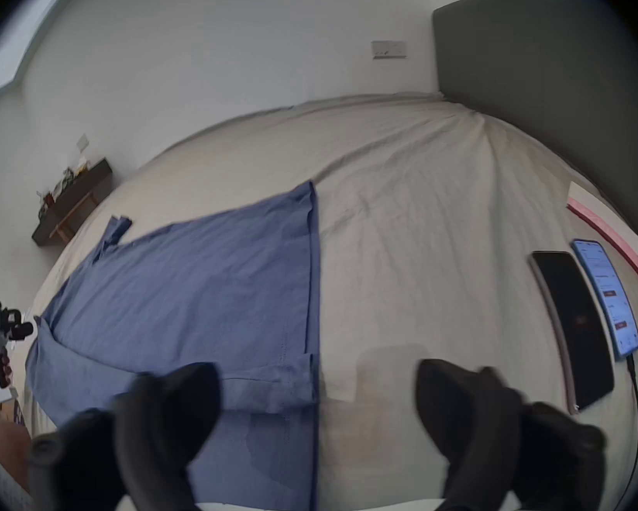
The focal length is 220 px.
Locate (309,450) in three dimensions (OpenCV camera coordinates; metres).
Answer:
(-0.005, 0.117, 0.099)

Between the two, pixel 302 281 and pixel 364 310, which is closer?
pixel 364 310

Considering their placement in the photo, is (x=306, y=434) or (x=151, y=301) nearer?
(x=306, y=434)

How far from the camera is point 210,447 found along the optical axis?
103 mm

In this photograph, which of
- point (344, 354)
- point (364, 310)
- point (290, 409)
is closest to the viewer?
point (290, 409)

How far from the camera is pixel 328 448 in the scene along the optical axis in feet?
0.325

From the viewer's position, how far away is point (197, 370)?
0.077 metres

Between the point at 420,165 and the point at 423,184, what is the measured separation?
0.200ft

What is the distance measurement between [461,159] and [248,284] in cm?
37.4

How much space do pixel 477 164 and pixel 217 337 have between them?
43.0 cm

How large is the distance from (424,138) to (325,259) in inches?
14.35

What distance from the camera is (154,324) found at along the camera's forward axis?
189mm

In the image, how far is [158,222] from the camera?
35.6 cm

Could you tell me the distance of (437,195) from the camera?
24.1cm

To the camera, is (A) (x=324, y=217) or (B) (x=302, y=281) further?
(A) (x=324, y=217)

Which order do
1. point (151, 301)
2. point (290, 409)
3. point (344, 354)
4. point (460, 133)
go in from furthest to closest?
point (460, 133), point (151, 301), point (344, 354), point (290, 409)

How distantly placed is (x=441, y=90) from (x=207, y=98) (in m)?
1.241

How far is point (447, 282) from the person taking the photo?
16.1cm

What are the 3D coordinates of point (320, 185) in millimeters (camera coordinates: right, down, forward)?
(3, -99, 302)

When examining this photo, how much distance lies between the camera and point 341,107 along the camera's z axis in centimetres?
70.0

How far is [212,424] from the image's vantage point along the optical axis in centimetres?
7.1

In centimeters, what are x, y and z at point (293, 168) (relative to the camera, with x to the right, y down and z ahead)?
(-4.4, -15.2, 36.3)

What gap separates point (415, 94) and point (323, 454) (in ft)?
4.218
